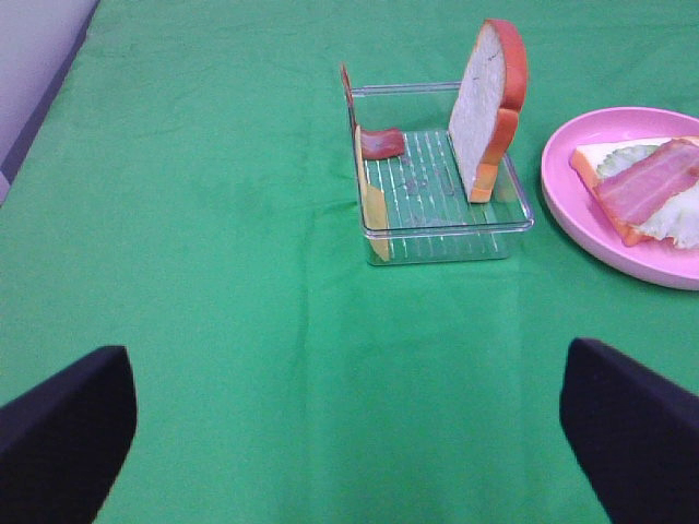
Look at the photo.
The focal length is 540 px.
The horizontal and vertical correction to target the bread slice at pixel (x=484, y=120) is 118 mm right and 5 mm up.
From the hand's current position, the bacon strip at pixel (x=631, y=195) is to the right.
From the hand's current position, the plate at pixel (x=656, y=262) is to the right.
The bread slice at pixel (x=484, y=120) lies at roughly 444 mm from the camera.
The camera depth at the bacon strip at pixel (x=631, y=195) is 455 mm.
